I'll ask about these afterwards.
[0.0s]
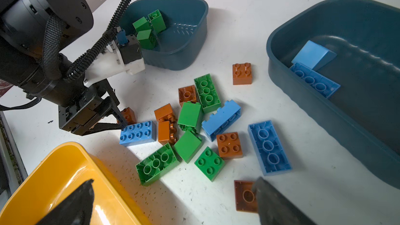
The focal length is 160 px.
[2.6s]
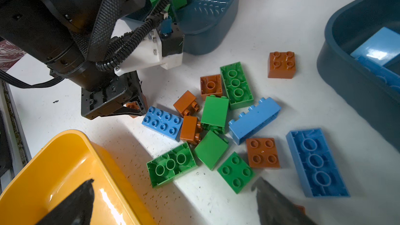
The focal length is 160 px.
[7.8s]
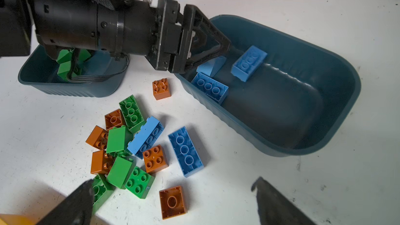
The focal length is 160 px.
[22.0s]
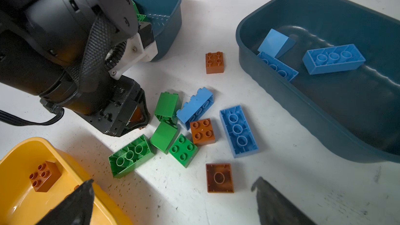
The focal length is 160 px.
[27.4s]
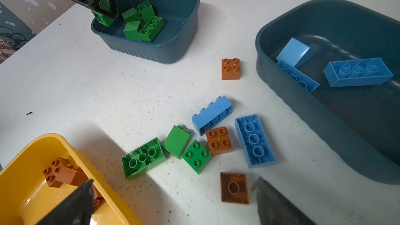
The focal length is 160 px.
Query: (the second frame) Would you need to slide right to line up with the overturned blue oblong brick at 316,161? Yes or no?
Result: yes
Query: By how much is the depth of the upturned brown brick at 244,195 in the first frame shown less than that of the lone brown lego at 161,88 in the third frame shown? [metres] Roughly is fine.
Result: 0.12 metres
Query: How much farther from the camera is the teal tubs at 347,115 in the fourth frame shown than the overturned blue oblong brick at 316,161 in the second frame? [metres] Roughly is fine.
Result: 0.05 metres
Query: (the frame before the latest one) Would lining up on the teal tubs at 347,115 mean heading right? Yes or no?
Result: yes
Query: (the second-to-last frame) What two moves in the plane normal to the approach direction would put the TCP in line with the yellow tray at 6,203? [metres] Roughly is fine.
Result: 0.27 metres to the left; 0.18 metres down
